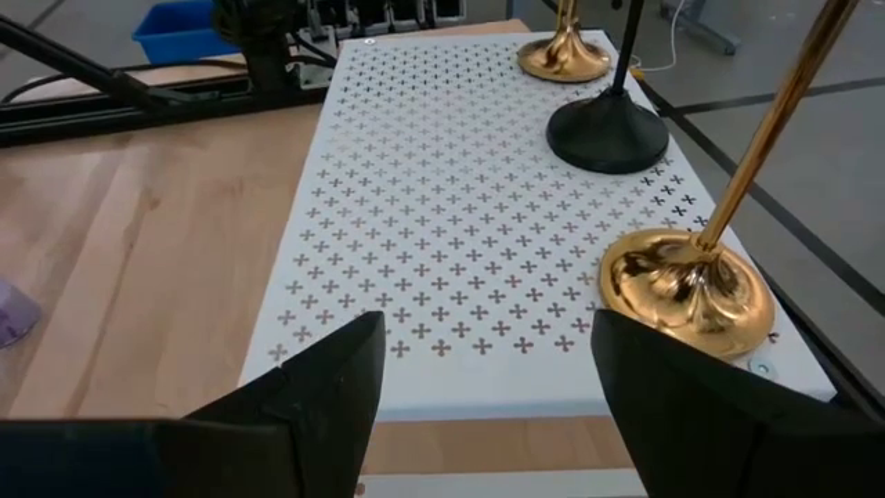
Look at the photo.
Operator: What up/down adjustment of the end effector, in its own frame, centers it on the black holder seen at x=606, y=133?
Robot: 3.1 centimeters up
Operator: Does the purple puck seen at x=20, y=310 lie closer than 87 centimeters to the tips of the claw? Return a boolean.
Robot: True
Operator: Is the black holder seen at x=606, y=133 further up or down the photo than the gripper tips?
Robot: Up
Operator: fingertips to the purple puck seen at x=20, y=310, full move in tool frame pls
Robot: 34.1 centimeters left / 10.8 centimeters down / 20.9 centimeters forward
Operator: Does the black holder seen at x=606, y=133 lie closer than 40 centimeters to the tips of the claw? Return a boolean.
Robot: True
